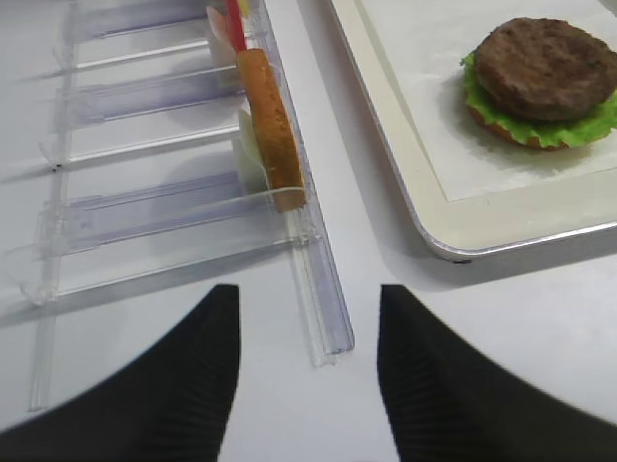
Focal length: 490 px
Operator: Give me the range from the camera to the spot at x=596, y=119. No need to be exact. Reply in plain English.
Robot: It's roughly 320 millimeters from the lens.
Operator: Give me the range from the camera to the spot at x=336, y=421. No need to be exact. Reply in plain English.
Robot: It's roughly 263 millimeters from the lens.
Operator: Give me the range from the camera to the spot at x=402, y=35. No need to be exact. Reply in plain English.
Robot: It's roughly 413 millimeters from the lens.
Operator: Give me the range from the camera to the spot at x=230, y=311. No need to be exact. Reply in plain English.
Robot: It's roughly 107 millimeters from the lens.
Operator: Give me the range from the camera to the spot at x=324, y=158. No need to be exact. Reply in plain English.
Robot: It's roughly 354 millimeters from the lens.
Operator: Give me the range from the camera to the spot at x=366, y=143. No need to be exact. Reply in plain English.
Robot: It's roughly 358 millimeters from the lens.
Operator: Along the viewing direction, how far away is the spot at x=1, y=277? No need to be exact. Reply in plain English.
Robot: 318 millimeters or so.
